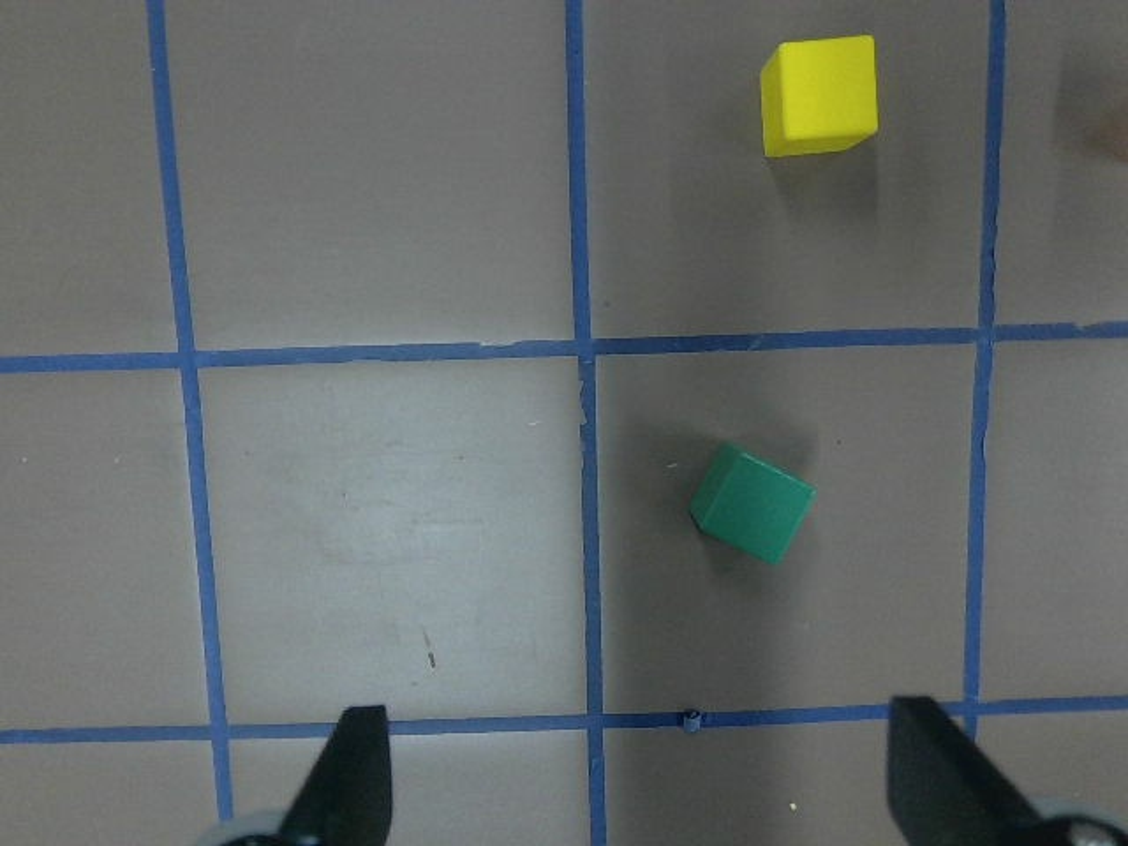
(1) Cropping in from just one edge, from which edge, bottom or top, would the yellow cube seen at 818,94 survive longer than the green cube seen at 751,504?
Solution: bottom
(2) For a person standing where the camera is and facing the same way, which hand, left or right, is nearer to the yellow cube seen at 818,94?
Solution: right
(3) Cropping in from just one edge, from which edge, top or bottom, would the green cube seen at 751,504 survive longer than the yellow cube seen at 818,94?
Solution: top
